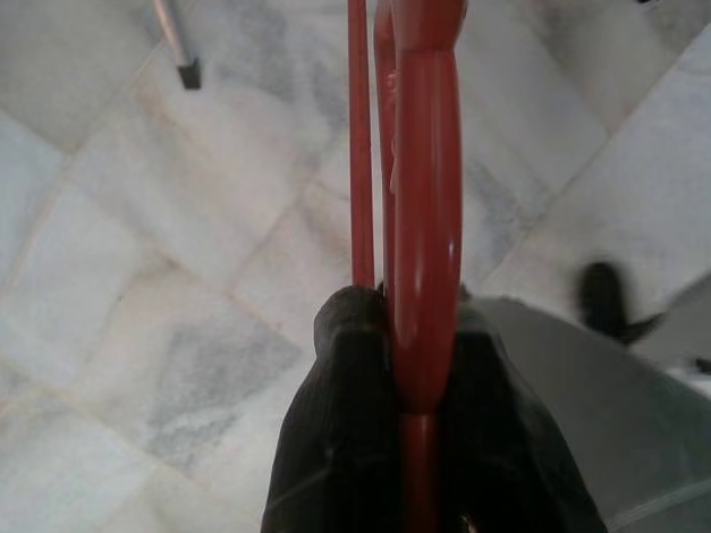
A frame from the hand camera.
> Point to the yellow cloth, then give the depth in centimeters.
Not in view.
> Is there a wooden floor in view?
No.
> Can the camera see the marble floor right now?
Yes.
